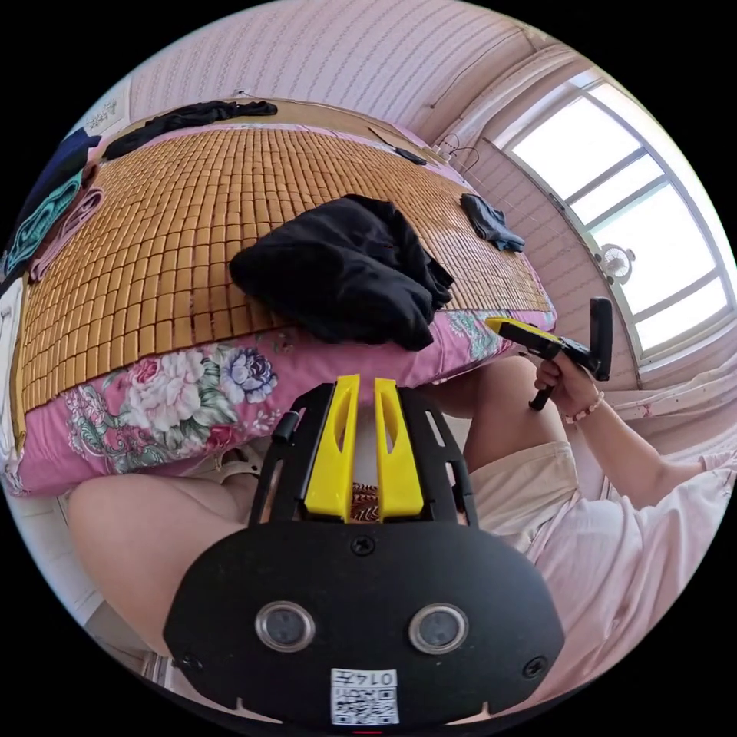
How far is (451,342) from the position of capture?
389 mm

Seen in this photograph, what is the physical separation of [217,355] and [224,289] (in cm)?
9.2

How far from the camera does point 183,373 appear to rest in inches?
7.21

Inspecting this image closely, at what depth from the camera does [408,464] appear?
74 mm

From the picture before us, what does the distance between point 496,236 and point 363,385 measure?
2.744 ft

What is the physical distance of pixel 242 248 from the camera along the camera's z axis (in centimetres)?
24.9

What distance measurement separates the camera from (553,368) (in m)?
0.268

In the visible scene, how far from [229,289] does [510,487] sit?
0.519m

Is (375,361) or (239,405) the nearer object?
(239,405)

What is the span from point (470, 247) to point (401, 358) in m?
0.516

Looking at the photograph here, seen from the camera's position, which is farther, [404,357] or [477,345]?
[477,345]

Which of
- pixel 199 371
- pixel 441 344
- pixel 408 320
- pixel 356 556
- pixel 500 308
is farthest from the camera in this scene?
pixel 500 308

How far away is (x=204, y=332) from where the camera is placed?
7.99 inches

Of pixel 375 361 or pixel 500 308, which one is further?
pixel 500 308

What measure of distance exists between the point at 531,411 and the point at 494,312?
0.287m

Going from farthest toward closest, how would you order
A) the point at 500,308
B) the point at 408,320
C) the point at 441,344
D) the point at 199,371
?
the point at 500,308
the point at 441,344
the point at 408,320
the point at 199,371

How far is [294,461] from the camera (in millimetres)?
73

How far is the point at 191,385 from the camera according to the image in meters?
0.186

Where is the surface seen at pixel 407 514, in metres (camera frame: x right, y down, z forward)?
(0.012, 0.044, 0.060)

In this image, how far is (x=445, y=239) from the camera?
50.3 cm

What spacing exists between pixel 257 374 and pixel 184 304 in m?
0.133

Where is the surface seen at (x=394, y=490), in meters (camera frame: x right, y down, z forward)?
(0.008, 0.037, 0.066)

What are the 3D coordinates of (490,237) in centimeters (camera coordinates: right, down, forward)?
(46.6, -54.0, 65.5)
